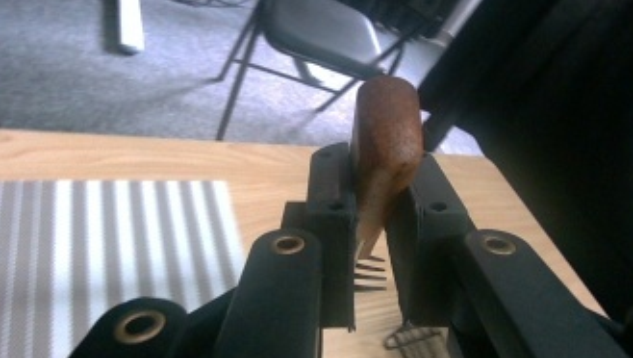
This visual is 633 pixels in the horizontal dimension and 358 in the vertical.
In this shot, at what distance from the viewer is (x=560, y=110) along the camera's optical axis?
1457 mm

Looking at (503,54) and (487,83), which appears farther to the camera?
(487,83)

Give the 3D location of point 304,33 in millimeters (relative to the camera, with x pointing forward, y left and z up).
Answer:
(1126, 31, 396)

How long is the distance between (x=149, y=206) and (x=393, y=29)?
187.0 centimetres

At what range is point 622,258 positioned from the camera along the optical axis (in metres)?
1.26

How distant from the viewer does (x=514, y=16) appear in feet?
4.50

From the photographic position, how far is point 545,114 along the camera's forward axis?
4.953ft

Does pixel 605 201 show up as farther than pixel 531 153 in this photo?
No

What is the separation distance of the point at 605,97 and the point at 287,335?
5.334 feet

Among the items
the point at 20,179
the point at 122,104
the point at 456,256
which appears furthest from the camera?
the point at 122,104

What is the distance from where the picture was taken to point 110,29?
149.3 centimetres

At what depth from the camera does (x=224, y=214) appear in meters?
0.41

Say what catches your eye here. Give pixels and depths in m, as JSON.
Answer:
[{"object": "fork", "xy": [385, 153], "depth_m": 0.079}]

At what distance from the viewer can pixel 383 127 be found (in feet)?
0.26

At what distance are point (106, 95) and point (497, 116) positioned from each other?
4.760 feet

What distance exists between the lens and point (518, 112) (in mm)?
1612

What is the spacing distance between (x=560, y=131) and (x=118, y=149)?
1.50 metres

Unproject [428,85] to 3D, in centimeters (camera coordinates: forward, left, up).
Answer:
(164.6, -44.7, 37.4)
